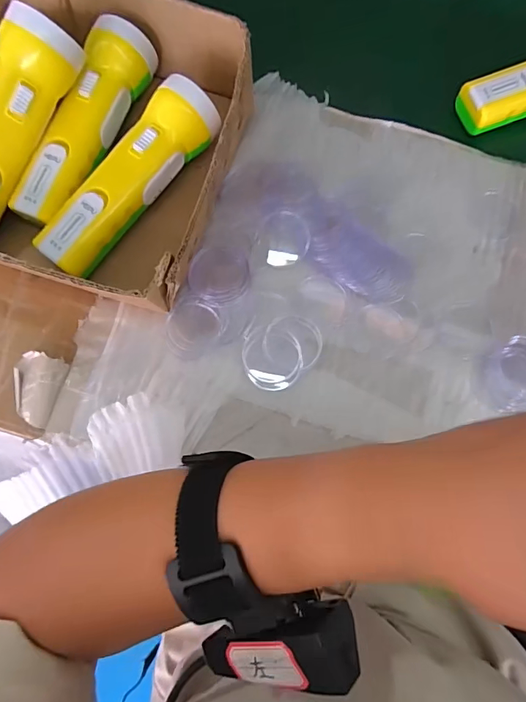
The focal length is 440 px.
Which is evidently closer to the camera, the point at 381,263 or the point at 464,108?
the point at 381,263

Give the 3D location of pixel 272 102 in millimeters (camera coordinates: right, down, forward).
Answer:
(9, -218, 384)

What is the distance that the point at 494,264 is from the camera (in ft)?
1.174

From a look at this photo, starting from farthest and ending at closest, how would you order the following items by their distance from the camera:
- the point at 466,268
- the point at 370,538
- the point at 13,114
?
1. the point at 466,268
2. the point at 13,114
3. the point at 370,538

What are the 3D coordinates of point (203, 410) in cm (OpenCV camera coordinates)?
(-4.4, 4.4, 31.9)

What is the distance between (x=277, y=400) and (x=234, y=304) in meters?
0.081

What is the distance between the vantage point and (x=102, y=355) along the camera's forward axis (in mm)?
332

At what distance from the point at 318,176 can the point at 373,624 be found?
33.6 centimetres

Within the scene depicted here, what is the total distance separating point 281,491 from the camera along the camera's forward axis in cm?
17.2

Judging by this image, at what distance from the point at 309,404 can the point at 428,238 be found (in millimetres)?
168

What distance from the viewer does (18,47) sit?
0.944ft

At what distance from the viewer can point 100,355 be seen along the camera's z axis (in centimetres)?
33.3

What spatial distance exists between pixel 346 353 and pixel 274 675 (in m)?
0.211

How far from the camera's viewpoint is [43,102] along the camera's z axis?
0.313 meters

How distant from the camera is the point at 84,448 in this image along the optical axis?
1.036 feet

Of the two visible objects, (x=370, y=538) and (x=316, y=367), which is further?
(x=316, y=367)

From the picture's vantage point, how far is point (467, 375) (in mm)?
338

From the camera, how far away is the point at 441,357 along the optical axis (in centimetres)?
34.2

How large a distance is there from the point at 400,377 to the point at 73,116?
1.037 ft

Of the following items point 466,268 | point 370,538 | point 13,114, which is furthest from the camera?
point 466,268

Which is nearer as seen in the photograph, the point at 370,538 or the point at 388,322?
the point at 370,538

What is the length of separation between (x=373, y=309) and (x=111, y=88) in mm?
264

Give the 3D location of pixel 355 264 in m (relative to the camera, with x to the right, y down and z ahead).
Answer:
(0.074, -0.069, 0.349)
